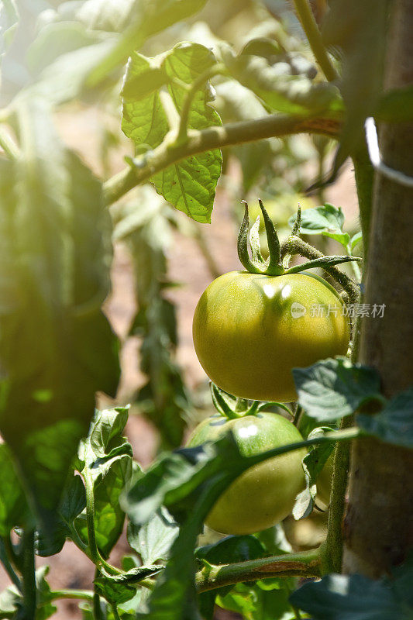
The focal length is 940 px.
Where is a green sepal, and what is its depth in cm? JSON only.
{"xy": [321, 263], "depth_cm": 43.0}
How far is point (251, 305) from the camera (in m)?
0.44
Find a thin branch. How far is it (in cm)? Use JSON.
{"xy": [213, 142], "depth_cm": 35.7}
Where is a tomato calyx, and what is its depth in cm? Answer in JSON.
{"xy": [274, 249], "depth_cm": 45.7}
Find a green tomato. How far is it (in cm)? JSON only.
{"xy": [266, 332], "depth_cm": 43.0}
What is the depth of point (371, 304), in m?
0.35
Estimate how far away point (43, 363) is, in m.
0.32
